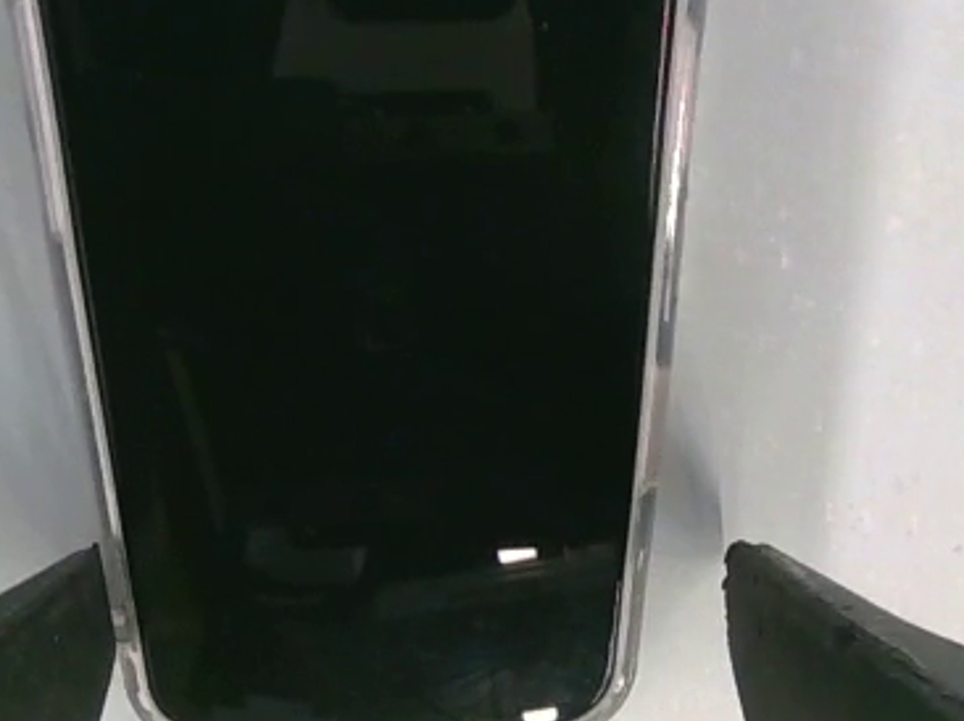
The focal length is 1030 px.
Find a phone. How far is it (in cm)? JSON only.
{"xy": [359, 56], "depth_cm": 11.2}
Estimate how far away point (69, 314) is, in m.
0.132
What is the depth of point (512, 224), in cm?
12.1
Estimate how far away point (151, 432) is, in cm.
13.1
